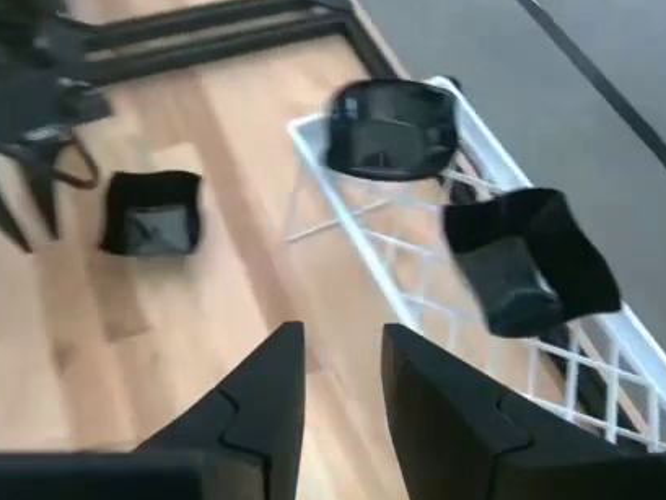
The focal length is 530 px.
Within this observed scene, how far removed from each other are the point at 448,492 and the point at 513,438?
17 mm

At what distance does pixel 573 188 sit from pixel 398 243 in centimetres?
138.6

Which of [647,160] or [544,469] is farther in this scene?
[647,160]

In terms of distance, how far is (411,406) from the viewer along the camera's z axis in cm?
8.8

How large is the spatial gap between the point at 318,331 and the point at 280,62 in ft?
1.07

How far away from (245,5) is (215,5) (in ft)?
0.11

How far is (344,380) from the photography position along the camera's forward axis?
442mm

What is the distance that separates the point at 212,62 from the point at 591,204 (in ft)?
4.68

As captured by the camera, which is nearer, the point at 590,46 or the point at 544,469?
the point at 544,469

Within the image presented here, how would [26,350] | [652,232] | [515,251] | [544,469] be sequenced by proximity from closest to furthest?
[544,469] < [515,251] < [26,350] < [652,232]

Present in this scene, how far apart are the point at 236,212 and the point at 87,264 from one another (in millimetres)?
143

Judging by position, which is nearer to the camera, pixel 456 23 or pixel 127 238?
pixel 127 238

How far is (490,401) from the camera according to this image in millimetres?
73

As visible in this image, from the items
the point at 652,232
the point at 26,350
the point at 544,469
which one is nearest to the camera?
the point at 544,469

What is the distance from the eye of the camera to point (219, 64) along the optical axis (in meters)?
0.59

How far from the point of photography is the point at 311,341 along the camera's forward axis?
45.3 cm

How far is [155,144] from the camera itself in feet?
1.72

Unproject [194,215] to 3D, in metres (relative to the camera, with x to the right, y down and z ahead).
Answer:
(-0.126, -0.031, 0.469)

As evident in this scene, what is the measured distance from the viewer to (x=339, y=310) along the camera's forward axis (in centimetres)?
47.1

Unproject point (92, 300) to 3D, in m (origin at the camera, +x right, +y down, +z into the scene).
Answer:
(-0.206, 0.043, 0.436)

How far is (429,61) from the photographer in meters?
1.86

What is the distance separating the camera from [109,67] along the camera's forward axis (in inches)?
21.48

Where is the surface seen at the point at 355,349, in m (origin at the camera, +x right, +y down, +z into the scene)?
(0.019, 0.085, 0.457)
